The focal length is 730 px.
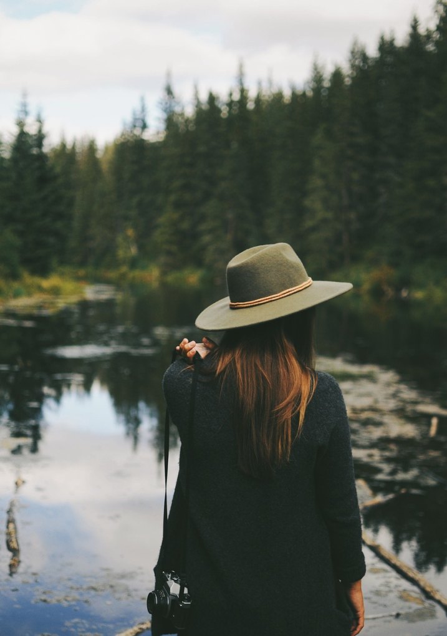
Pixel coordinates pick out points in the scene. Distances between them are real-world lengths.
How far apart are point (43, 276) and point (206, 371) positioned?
35.3 m

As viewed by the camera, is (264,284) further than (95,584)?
No

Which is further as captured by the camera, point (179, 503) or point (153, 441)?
point (153, 441)

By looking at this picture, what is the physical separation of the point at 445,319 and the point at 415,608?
20957 mm

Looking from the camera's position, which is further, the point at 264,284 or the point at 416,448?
the point at 416,448

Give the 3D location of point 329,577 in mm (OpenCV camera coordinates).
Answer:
(294, 720, 2018)

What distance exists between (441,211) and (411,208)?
1.63m

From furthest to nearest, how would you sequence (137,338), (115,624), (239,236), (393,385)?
(239,236) > (137,338) > (393,385) > (115,624)

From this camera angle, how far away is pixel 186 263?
65.8m

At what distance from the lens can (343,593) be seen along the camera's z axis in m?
2.09

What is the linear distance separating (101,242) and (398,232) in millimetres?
43416

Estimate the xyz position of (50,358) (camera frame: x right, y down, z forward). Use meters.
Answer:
(-3.20, 0.75, 13.49)

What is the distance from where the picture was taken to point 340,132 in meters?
50.7

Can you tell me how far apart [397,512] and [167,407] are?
406cm

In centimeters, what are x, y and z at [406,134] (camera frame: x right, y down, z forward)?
(1272, -1274, 5053)

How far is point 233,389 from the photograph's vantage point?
6.42 ft

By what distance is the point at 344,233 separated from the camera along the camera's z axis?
5075cm

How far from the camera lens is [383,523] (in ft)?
18.0

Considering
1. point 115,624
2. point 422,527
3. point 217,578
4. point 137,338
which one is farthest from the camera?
point 137,338

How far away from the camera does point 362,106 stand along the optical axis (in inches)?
2060

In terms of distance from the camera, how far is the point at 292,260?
205 centimetres

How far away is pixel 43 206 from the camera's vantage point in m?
38.6

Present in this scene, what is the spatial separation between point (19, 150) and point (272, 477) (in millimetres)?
40923
